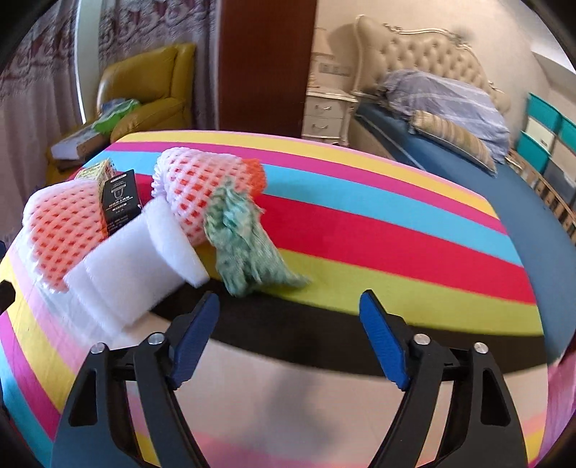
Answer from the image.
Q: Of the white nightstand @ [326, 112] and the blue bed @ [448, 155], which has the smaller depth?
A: the blue bed
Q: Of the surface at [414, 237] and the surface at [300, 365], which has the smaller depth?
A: the surface at [300, 365]
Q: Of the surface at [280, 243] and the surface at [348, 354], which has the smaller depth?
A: the surface at [348, 354]
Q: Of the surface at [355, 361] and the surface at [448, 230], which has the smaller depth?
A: the surface at [355, 361]
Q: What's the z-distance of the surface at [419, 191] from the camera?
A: 26.1 centimeters
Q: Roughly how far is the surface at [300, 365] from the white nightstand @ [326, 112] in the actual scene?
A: 153.5 centimeters
